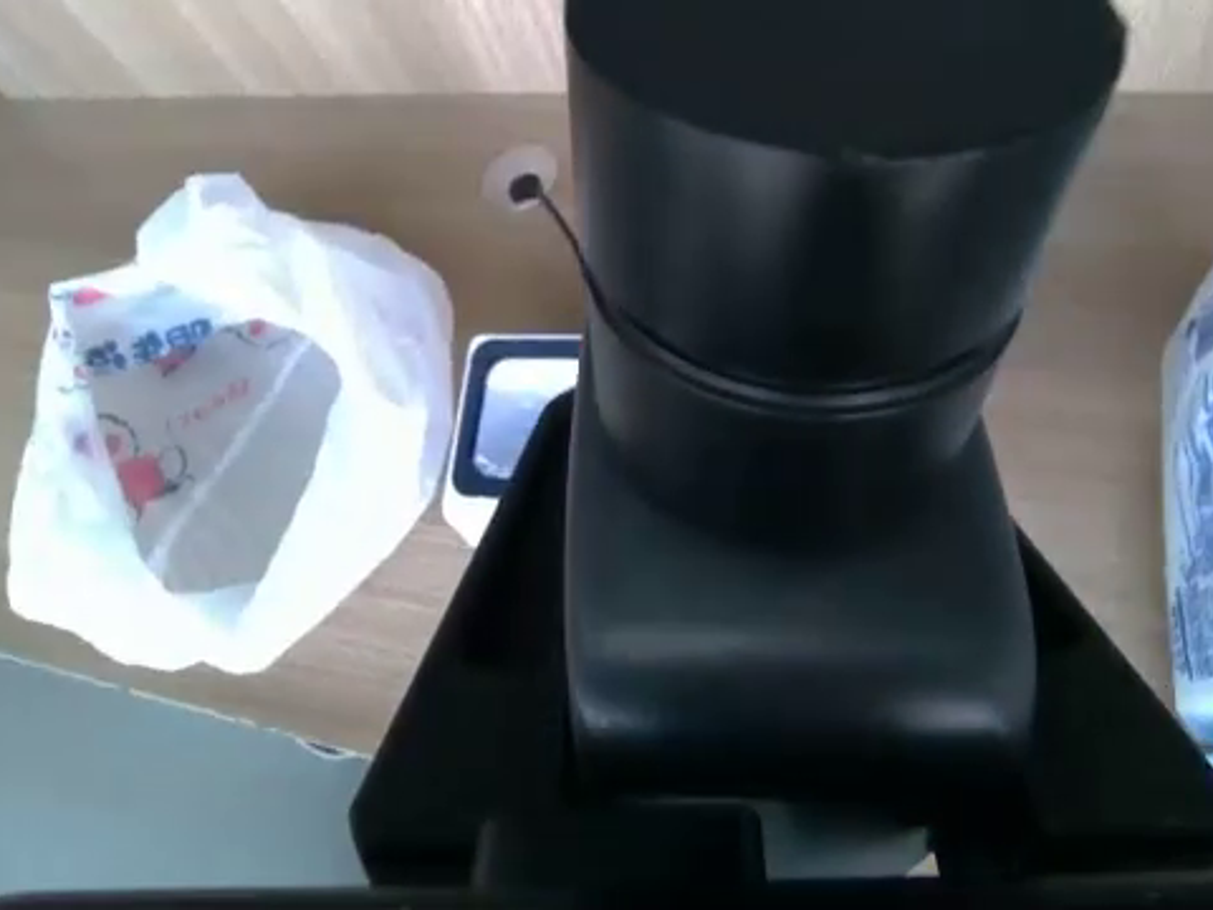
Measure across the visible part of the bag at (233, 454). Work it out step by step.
Actual size ≈ 25.3 cm
Opposite edges: (197, 660), (276, 212)
Apparent size = √((276 − 197)² + (660 − 212)²) = 455 px
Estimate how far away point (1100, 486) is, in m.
0.427
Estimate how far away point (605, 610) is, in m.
0.070
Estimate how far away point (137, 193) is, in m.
0.692
